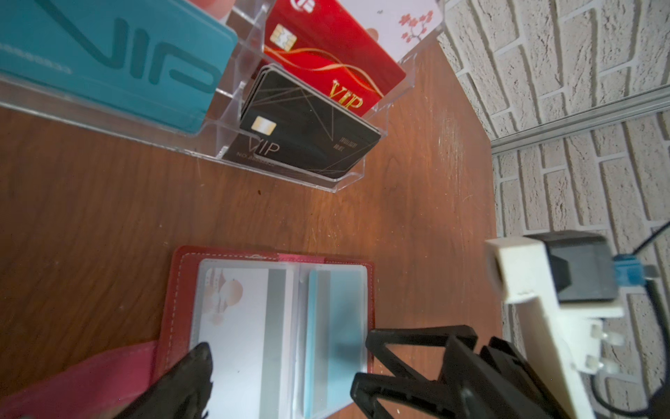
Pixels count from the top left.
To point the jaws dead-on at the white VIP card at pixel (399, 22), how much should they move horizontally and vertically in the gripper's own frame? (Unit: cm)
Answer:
right: 4.3 cm, up: 12.1 cm
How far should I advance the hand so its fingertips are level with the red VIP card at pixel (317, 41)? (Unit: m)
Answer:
0.083 m
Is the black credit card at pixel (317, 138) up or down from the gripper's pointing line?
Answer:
up
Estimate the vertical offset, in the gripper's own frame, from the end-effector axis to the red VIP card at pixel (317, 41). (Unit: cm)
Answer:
up: 10.9 cm
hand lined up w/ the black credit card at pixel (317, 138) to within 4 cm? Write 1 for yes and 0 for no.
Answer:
0
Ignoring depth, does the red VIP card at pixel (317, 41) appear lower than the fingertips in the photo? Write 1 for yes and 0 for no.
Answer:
0
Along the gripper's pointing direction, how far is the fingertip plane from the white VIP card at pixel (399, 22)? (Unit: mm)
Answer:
107 mm
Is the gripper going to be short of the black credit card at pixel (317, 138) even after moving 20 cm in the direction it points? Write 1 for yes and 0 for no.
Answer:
0
